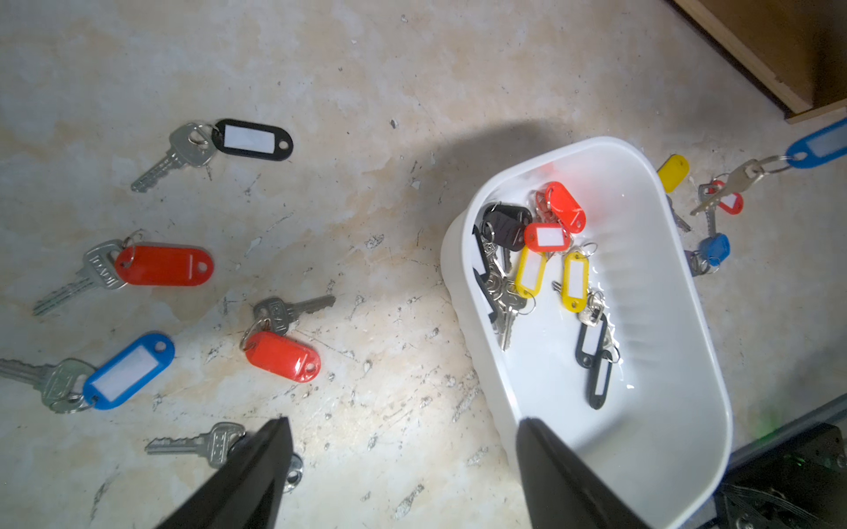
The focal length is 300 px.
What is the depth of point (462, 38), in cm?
24.4
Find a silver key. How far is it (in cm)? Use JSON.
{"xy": [189, 151], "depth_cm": 18.8}
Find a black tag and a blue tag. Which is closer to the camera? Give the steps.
Black tag: pixel (251, 144), depth ≈ 19.6 cm
Blue tag: pixel (142, 360), depth ≈ 17.4 cm
Compare the depths: 17.4 < 19.6
Closer to the camera: blue tag
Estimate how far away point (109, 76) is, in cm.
17.9
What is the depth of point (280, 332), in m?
0.195
